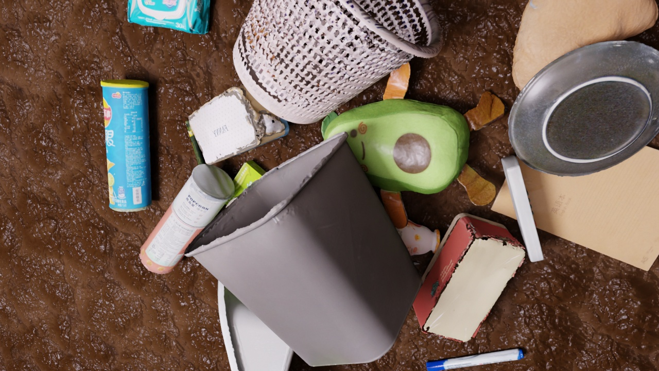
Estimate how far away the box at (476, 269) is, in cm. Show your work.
Edges: (498, 223), (437, 335)
Physical size parallel to the image plane ~ 17.4 cm
Size in the image = sqrt((498 - 437)**2 + (335 - 223)**2) = 128 px
Focal length ~ 470 px
Depth = focal length * physical size / size in the image = 470 * 17.4 / 128 = 63.9 cm
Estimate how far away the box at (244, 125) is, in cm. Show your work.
Edges: (204, 161), (287, 121)
Physical size parallel to the image plane ~ 13.3 cm
Size in the image = sqrt((287 - 204)**2 + (161 - 121)**2) = 92 px
Depth = focal length * physical size / size in the image = 470 * 13.3 / 92 = 67.9 cm
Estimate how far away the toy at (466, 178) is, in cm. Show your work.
Edges: (406, 63), (406, 226)
Physical size parallel to the image plane ~ 21.7 cm
Size in the image = 226 - 63 = 163 px
Depth = focal length * physical size / size in the image = 470 * 21.7 / 163 = 62.6 cm
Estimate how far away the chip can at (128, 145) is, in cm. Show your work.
Edges: (123, 79), (128, 211)
Physical size parallel to the image plane ~ 21.9 cm
Size in the image = sqrt((128 - 123)**2 + (211 - 79)**2) = 132 px
Depth = focal length * physical size / size in the image = 470 * 21.9 / 132 = 78.0 cm
